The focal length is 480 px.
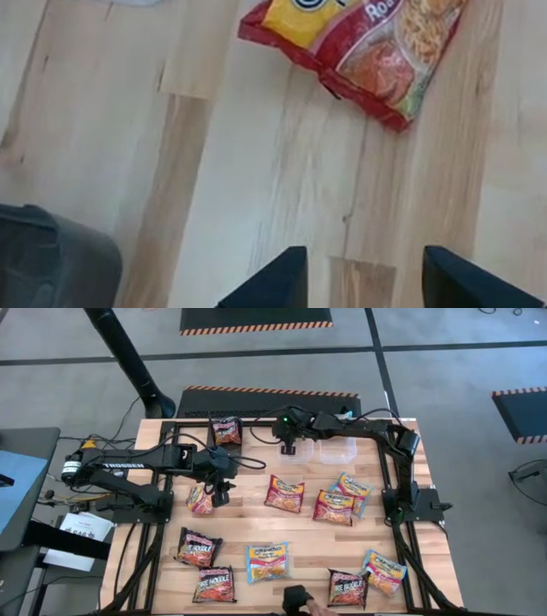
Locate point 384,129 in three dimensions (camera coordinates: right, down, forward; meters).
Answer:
(0.070, -0.016, 0.299)

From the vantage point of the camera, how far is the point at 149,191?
30.7cm

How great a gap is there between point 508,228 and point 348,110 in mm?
121

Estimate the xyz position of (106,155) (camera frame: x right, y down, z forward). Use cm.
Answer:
(-10.5, 0.2, 31.7)

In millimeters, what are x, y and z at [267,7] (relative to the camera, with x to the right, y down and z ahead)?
(-2, -81, 274)

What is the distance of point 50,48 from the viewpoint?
0.341 m

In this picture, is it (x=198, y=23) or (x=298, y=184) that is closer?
(x=298, y=184)

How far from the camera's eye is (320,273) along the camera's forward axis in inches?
11.05

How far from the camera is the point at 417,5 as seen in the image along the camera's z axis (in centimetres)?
28.5

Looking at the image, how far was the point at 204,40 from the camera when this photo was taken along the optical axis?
0.330 meters

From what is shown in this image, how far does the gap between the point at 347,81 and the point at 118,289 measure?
0.186 meters

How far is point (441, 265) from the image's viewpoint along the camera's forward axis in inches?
3.53

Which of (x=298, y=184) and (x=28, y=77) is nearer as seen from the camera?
(x=298, y=184)

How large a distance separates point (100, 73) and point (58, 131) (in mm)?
47

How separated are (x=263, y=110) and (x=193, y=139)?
48 mm

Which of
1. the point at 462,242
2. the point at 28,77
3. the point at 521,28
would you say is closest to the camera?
the point at 462,242

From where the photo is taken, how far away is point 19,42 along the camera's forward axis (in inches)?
13.58

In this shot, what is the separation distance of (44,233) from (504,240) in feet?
0.920

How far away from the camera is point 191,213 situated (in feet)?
0.985

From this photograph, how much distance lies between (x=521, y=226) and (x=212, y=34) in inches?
9.14

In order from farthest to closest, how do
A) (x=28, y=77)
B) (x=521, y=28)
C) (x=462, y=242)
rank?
(x=28, y=77) → (x=521, y=28) → (x=462, y=242)

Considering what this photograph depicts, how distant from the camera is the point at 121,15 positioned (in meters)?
0.341

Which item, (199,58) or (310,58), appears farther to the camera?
(199,58)
